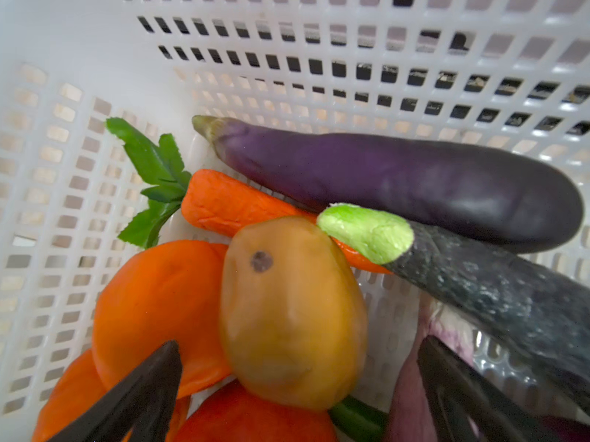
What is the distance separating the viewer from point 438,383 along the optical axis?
0.285ft

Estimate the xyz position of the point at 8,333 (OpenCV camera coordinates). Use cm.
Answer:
(-14.4, 5.3, 13.0)

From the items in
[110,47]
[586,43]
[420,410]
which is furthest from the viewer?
[110,47]

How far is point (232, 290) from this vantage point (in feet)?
0.325

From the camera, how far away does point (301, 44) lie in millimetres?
98

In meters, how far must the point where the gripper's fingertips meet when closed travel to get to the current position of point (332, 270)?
0.032

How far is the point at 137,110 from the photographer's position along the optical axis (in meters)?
0.148

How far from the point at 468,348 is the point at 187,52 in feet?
0.595

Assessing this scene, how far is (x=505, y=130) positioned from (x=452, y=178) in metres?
0.035

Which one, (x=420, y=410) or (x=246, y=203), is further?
(x=246, y=203)

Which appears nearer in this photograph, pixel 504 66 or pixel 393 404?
pixel 504 66

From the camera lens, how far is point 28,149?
12.0 centimetres

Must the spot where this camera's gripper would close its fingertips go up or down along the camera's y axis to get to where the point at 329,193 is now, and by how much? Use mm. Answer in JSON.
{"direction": "up", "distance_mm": 59}

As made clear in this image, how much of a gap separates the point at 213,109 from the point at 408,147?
123 mm

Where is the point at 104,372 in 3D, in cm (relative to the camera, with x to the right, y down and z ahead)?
(-7.7, 5.7, 10.5)

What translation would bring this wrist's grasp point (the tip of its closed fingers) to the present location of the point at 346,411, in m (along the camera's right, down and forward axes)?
(0.026, 0.047, 0.038)

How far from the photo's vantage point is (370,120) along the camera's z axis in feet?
0.408

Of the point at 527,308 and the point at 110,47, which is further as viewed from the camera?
the point at 110,47

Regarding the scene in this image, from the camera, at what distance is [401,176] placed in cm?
10.1

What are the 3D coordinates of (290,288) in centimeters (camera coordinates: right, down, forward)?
(-0.2, 2.3, 9.2)

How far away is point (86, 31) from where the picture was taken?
0.118 metres

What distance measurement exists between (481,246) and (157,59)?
0.582 feet

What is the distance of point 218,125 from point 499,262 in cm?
15.1

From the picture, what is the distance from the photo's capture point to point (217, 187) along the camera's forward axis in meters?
0.137

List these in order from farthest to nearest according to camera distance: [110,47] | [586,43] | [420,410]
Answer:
[110,47]
[420,410]
[586,43]

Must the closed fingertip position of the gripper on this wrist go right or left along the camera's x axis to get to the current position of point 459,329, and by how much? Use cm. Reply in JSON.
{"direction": "right", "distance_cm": 6.7}

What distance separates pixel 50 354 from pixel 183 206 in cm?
11.0
